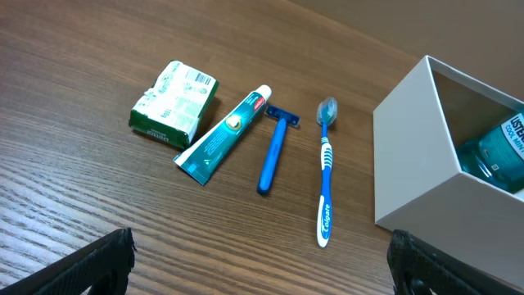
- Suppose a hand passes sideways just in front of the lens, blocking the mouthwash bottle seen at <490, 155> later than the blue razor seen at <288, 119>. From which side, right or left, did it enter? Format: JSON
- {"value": "left"}
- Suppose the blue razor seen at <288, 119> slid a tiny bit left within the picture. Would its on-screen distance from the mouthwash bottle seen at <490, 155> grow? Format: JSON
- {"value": "yes"}
